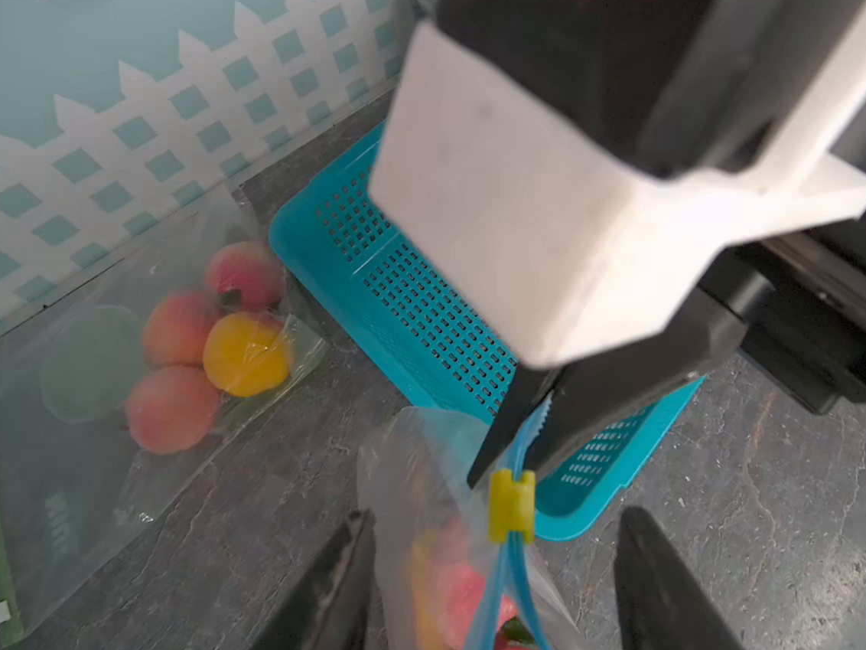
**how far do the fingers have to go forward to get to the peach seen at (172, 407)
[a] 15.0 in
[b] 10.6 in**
[b] 10.6 in

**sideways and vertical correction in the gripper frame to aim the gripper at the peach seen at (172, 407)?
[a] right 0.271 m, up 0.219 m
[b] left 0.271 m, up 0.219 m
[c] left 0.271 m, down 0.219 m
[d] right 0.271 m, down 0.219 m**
[c] left 0.271 m, down 0.219 m

